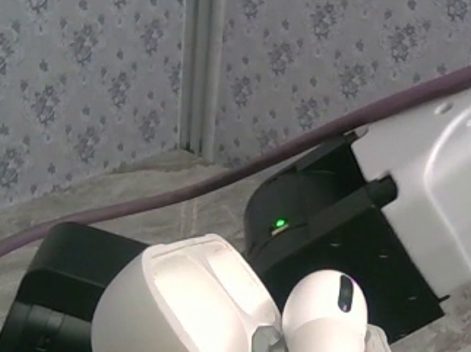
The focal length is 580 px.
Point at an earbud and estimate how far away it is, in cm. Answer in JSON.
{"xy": [323, 326], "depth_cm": 8.8}
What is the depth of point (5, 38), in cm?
60.5
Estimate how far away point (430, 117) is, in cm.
20.8
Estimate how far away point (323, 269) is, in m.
0.198
